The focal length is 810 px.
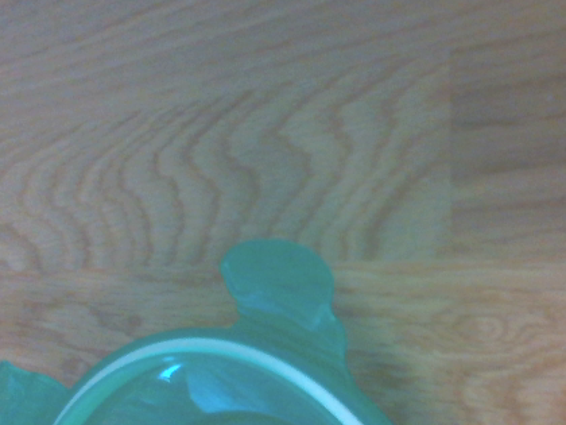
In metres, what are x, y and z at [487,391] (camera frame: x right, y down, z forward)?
(0.047, 0.041, 0.185)

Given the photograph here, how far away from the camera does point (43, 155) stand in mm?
303

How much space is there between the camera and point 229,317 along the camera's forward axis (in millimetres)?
240

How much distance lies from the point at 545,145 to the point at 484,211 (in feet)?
0.067

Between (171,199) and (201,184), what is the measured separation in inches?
0.54

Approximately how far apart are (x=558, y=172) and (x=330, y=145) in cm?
6.3

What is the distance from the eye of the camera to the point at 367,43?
21.1cm

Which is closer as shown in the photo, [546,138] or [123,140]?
[546,138]

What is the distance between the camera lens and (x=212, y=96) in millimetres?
247

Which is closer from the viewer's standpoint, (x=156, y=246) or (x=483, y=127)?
(x=483, y=127)

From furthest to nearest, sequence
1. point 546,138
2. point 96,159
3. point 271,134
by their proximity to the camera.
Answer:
point 96,159 → point 271,134 → point 546,138

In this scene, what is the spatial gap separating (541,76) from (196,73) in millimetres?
111

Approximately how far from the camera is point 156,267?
261 millimetres

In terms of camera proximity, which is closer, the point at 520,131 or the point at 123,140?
the point at 520,131

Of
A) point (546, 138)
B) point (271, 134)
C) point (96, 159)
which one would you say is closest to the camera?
point (546, 138)

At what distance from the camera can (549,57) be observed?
179 mm

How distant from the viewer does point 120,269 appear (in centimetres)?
27.3

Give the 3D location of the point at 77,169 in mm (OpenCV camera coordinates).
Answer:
(-71, -15, 290)

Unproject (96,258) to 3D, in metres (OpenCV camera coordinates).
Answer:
(-0.063, 0.016, 0.282)

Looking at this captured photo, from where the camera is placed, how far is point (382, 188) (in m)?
0.206

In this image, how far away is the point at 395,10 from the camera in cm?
20.6

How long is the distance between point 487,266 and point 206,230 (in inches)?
3.65

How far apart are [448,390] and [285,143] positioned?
0.266 ft
